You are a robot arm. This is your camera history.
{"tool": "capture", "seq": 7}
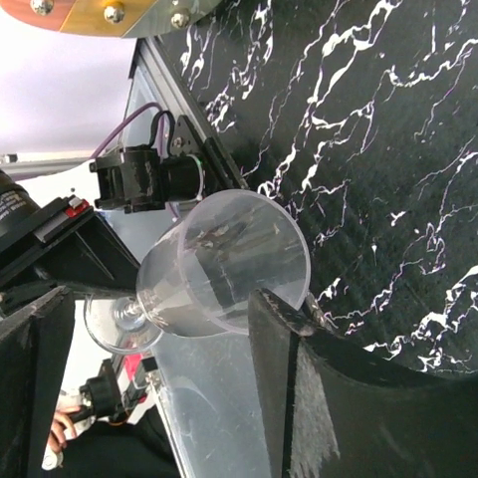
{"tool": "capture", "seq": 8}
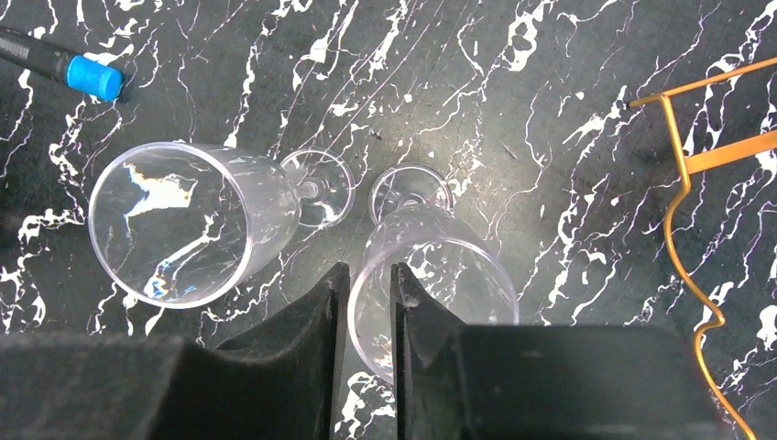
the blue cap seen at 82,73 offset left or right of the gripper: 23.0 centimetres left
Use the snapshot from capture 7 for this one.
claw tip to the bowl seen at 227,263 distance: 2.9 centimetres
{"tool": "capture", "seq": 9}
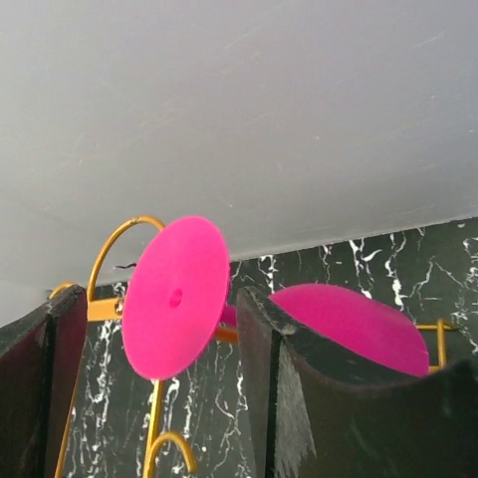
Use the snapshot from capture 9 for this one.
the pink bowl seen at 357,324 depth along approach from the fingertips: 3.7 centimetres
